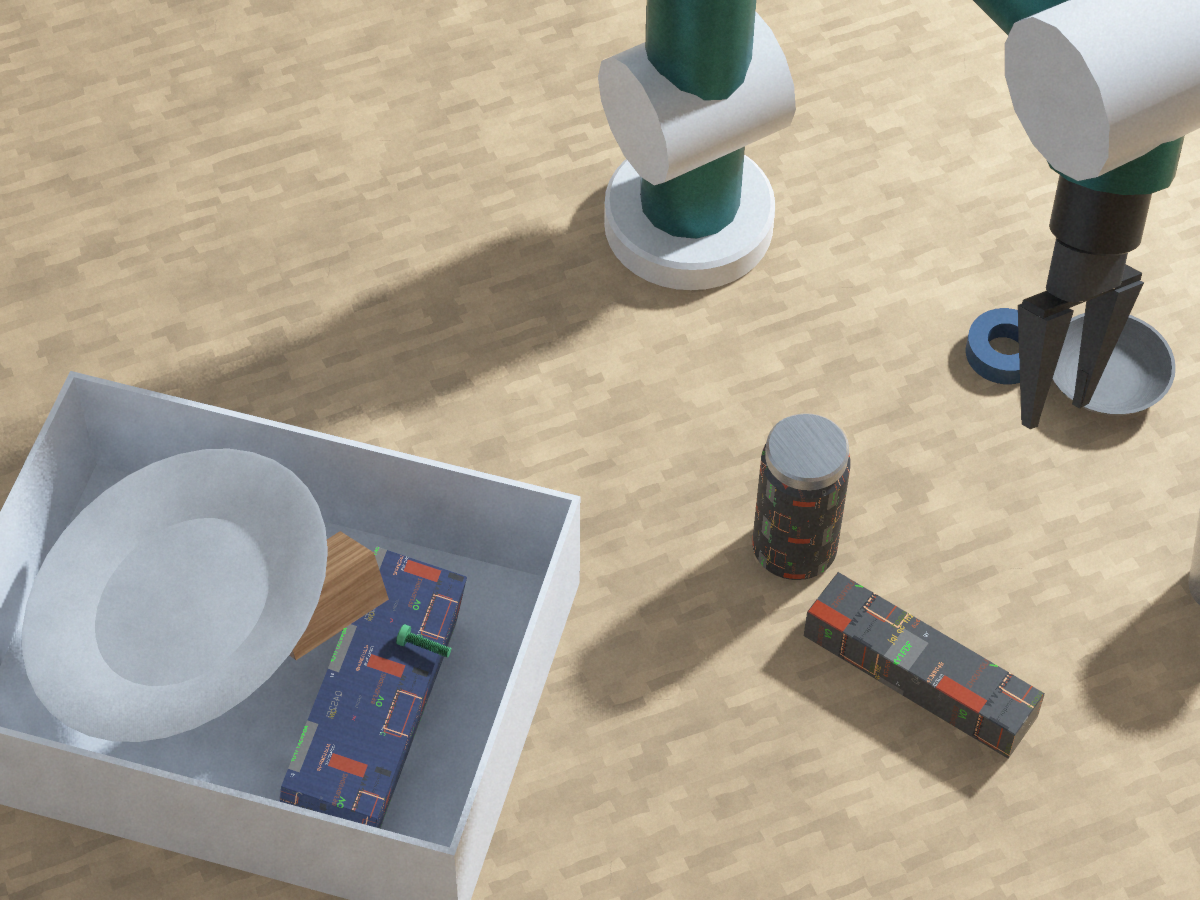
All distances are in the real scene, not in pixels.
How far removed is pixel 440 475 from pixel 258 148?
459mm

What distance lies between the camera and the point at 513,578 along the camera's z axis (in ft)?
6.711

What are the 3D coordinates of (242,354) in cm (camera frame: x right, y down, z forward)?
(-29.0, -7.8, 216.7)

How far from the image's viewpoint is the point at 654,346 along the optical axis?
85.66 inches

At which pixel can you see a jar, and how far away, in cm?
(801, 496), 195.0 cm

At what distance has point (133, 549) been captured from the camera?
1.963m

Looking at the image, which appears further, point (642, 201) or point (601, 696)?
point (642, 201)

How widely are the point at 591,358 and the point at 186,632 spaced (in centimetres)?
44.2

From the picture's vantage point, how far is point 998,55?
2360 millimetres

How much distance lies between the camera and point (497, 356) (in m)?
2.168

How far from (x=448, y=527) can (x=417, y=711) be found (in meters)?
0.181

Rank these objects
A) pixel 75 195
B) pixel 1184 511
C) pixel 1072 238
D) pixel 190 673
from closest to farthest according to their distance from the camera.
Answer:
1. pixel 1072 238
2. pixel 190 673
3. pixel 1184 511
4. pixel 75 195

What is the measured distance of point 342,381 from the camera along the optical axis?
2153 mm

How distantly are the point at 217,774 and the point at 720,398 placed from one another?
1.669ft

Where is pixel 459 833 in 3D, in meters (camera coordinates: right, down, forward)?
(-0.095, 0.258, 1.794)

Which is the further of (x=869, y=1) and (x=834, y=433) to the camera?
(x=869, y=1)

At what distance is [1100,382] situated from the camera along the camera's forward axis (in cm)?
215.5

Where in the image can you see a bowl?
(1126, 371)

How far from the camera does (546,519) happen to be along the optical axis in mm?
1978
